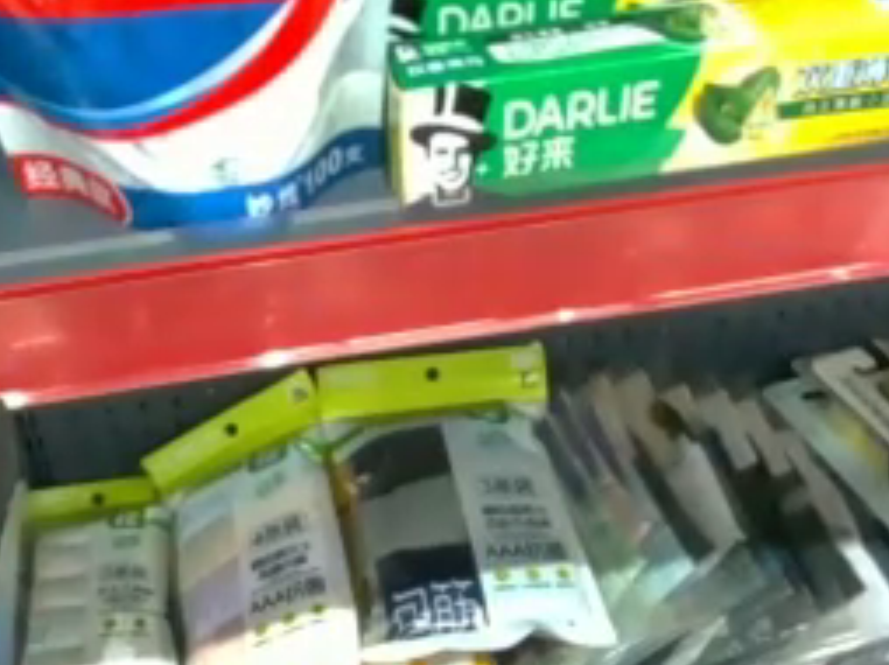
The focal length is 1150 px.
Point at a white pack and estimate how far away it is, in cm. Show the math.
Location: (96, 631)
Edges: (30, 602), (167, 595)
Size in pixels = √((167 - 30)² + (602 - 595)²) = 137 px
True size ≈ 8.2 cm
Distance = focal length · true size / size in pixels = 1150 · 8.2 / 137 = 68.8 cm
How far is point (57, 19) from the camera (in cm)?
31.2
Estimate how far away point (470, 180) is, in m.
0.358
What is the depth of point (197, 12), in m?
0.314
